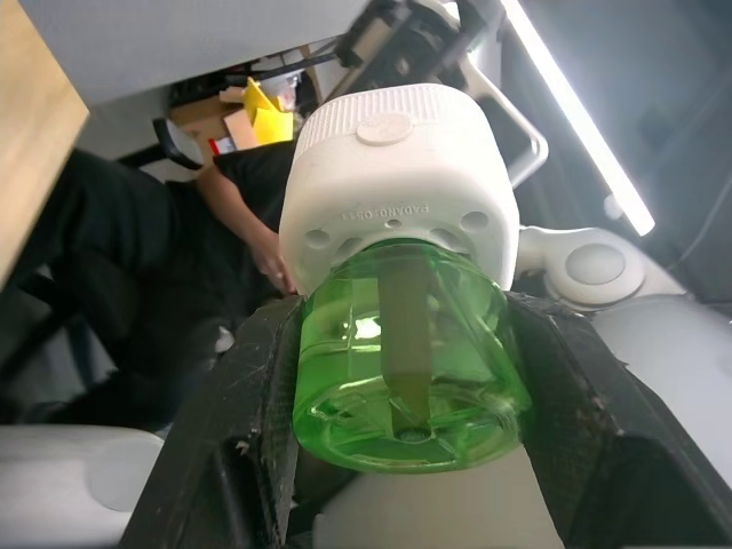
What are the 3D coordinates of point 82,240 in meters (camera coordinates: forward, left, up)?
(0.830, 0.517, 0.055)

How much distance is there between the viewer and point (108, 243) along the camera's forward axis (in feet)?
2.773

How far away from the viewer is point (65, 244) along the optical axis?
0.825 meters

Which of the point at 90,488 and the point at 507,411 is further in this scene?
the point at 90,488

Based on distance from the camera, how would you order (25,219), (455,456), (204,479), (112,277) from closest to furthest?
(204,479) → (455,456) → (25,219) → (112,277)

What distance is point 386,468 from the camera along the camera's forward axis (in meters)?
0.081

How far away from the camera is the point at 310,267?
0.102 metres

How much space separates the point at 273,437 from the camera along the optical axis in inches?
2.56

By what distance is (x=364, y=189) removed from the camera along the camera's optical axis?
8.8 cm

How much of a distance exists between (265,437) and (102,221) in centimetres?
91.0

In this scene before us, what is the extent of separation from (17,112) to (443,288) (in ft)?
1.319

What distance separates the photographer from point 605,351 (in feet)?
0.228

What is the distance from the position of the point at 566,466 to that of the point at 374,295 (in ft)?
0.130

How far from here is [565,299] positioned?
31.2cm

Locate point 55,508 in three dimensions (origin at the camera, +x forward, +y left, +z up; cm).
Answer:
(30.2, 20.7, -16.0)

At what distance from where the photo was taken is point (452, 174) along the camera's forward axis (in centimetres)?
8.6

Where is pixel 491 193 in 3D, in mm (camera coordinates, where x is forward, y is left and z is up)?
(89, -25, 15)

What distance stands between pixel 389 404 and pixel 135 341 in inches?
34.82

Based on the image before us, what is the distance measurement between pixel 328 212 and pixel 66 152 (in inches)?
15.81

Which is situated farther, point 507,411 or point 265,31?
point 265,31

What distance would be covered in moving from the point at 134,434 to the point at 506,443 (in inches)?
15.17

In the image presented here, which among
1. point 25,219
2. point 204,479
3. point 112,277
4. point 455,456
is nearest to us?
point 204,479
